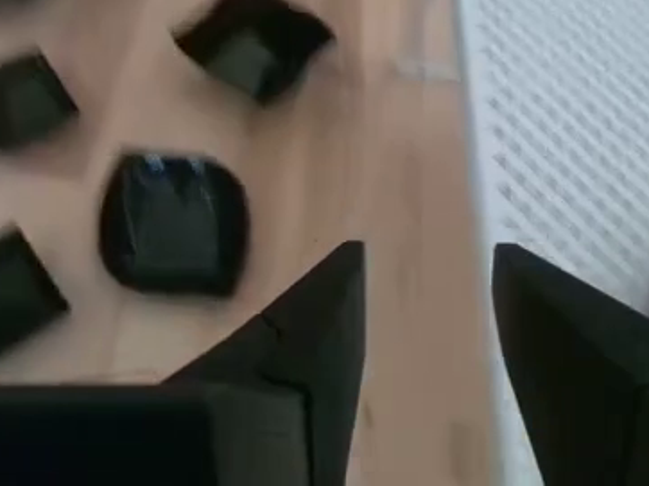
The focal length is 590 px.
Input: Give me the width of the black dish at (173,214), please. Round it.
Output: About 3 inches, judging by the image.
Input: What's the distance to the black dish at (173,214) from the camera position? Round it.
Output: It's roughly 14 inches from the lens.
